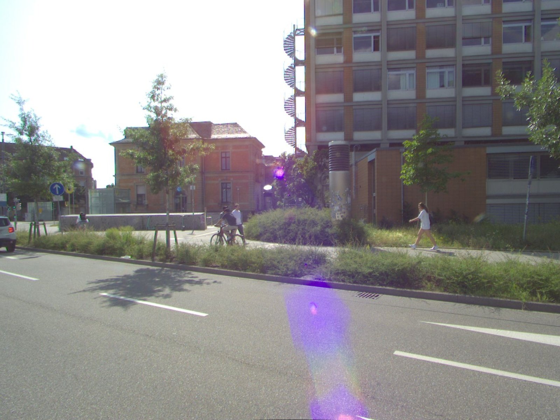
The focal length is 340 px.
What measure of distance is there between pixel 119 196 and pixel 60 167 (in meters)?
22.3

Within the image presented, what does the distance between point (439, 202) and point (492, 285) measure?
15.4 metres

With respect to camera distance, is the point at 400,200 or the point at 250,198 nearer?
the point at 400,200

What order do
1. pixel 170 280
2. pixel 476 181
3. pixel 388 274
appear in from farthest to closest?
pixel 476 181
pixel 170 280
pixel 388 274

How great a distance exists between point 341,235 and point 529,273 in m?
8.14

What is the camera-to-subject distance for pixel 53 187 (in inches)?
641

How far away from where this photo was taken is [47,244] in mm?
16731

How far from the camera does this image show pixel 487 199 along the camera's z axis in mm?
20027

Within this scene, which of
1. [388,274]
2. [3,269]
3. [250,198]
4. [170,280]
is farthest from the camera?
[250,198]

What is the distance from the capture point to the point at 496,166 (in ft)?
65.4

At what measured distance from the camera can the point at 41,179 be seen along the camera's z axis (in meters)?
18.6

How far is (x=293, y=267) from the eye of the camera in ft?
27.5

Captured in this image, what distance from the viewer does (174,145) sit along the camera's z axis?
1216cm

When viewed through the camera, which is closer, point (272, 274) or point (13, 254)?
point (272, 274)

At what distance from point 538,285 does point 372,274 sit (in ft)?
10.1

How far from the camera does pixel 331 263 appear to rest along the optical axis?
8.62 metres

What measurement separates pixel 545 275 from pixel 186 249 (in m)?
9.08

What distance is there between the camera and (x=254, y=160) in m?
47.1

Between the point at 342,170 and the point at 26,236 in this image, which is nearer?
the point at 342,170

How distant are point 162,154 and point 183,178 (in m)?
1.02

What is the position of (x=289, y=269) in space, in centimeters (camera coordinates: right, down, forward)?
(23, 142, 851)

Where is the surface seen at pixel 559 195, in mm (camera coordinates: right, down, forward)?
(16165, -806, 19354)

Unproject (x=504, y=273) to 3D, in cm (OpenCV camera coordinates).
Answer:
(425, 116, 634)
